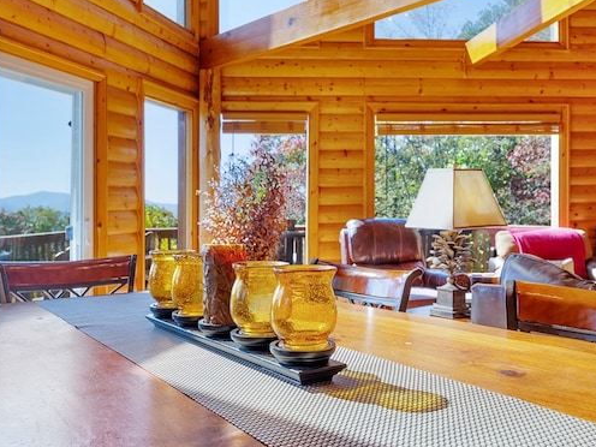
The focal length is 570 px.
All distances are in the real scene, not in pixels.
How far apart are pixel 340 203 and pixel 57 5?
3.15 metres

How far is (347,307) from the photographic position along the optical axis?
1.63m

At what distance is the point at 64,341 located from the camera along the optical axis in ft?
3.99

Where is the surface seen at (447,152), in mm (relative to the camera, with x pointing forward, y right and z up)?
(6188, 1655, 791)

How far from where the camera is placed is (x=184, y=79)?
210 inches

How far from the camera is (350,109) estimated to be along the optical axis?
5.79 metres

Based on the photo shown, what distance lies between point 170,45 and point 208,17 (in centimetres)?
72

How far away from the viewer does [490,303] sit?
1.92 m

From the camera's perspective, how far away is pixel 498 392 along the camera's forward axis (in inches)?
33.4

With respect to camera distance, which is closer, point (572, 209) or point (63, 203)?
point (63, 203)

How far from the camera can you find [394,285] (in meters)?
1.71

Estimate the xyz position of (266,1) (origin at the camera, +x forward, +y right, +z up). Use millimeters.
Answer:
(5772, -323, 2261)

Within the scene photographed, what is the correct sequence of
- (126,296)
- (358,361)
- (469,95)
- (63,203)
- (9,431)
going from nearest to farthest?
(9,431) → (358,361) → (126,296) → (63,203) → (469,95)

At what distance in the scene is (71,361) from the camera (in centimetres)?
106

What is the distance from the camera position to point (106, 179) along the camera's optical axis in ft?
13.6

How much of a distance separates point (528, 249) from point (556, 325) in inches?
163

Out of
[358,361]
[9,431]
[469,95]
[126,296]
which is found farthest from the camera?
[469,95]

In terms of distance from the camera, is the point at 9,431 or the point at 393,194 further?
the point at 393,194

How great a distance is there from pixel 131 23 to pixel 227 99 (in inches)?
56.0

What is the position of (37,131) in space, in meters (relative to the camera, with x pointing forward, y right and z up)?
(3.62, -1.64, 0.58)

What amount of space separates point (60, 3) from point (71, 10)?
0.33 ft

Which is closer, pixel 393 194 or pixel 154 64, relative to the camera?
pixel 154 64

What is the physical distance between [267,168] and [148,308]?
3.33 metres
